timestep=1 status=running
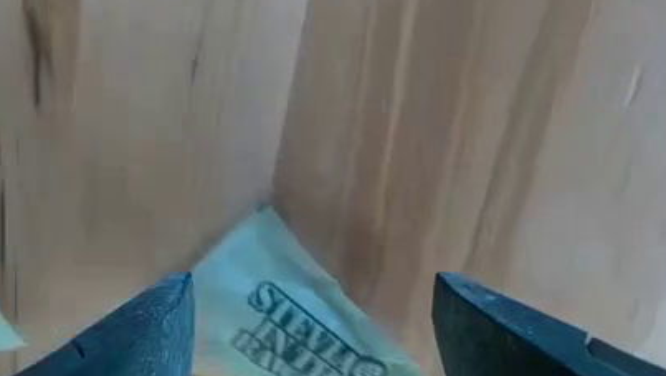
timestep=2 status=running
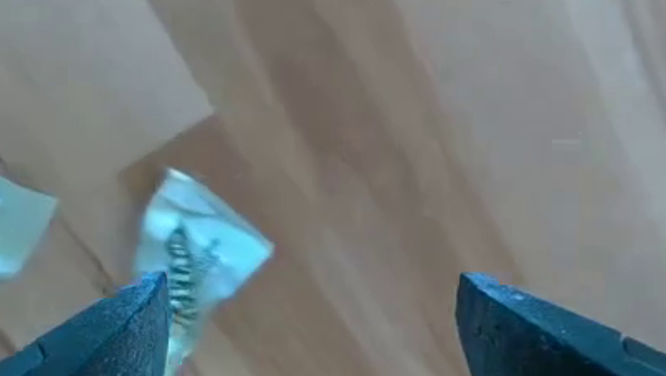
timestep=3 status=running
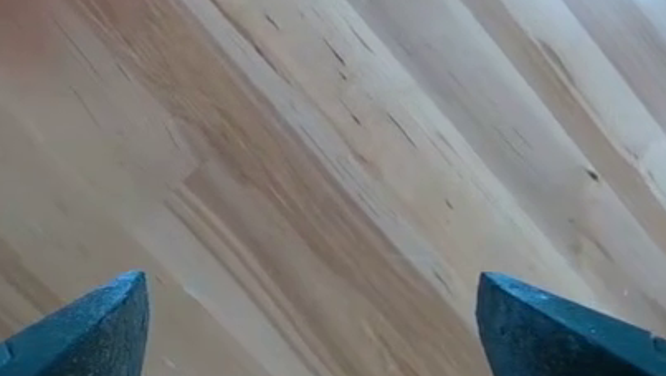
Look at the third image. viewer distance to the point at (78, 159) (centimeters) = 19.5
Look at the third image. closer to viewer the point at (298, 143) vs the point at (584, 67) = point at (298, 143)
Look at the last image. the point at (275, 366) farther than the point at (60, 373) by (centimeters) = 15.3
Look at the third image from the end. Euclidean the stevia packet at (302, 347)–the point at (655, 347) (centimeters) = 8.0
